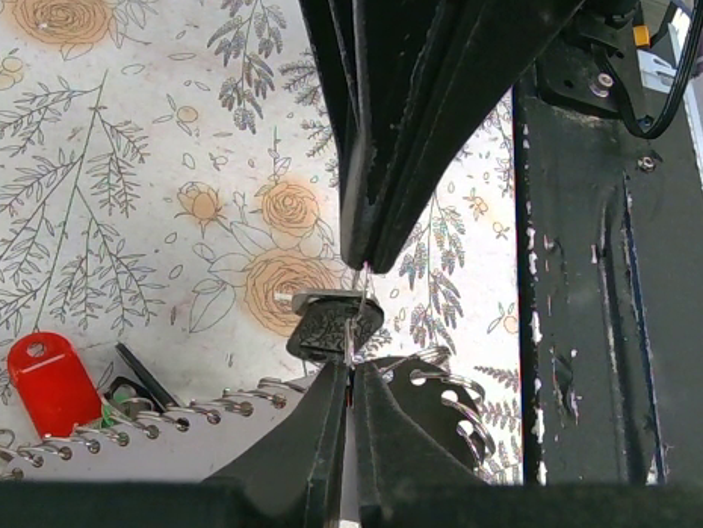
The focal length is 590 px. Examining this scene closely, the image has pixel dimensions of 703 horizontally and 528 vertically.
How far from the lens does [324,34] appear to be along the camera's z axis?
14.5cm

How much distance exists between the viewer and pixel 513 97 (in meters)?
0.341

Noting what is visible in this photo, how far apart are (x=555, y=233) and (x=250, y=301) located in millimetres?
161

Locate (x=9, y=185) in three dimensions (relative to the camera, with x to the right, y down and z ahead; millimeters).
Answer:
(-135, -31, 235)

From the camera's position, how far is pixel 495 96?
0.110 metres

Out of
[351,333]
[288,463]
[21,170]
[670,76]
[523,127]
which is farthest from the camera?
[670,76]

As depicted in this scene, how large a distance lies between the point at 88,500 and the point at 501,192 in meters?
0.291

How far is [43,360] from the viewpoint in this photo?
20.4cm

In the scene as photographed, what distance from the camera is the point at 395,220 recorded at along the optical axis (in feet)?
0.436

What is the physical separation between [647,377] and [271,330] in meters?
0.180

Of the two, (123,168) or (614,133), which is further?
(614,133)

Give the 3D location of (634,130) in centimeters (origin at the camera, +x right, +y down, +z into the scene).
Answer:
(16.4, -7.7, 34.2)

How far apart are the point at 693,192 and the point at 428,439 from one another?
318 millimetres

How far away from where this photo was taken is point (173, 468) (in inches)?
6.32

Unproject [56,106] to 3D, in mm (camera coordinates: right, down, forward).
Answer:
(-126, -67, 257)

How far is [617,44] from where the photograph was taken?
0.372m

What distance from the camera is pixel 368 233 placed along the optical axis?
5.39 inches

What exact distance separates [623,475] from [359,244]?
188 millimetres

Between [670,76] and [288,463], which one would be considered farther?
[670,76]

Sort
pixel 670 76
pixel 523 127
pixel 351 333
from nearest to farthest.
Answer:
pixel 351 333 < pixel 523 127 < pixel 670 76

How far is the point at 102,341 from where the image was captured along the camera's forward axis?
21.7 centimetres

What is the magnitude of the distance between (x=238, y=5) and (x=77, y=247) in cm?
15.8

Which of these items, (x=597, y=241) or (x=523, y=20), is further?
(x=597, y=241)
